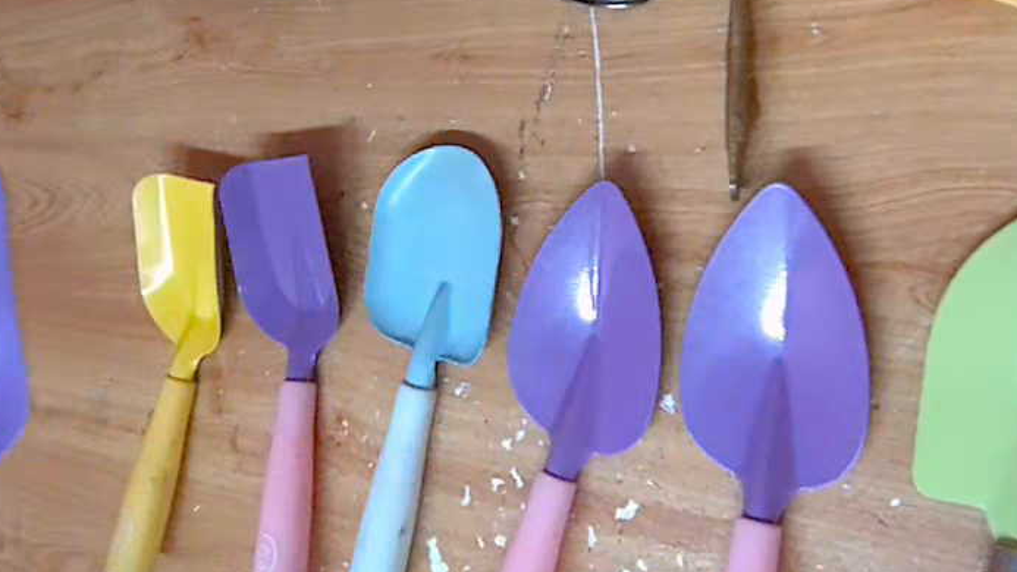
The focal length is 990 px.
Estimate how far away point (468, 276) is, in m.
0.434
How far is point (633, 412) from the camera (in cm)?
38.8
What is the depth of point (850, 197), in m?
0.352
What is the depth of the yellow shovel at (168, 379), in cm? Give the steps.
Real size ~ 19.1 cm
Edge pixels: (155, 564), (183, 178)
Size in the image = sqrt((183 - 155)**2 + (564 - 178)**2) = 387 px
Distance from the camera = focal length * real size / size in the image = 990 * 19.1 / 387 = 48.9 cm
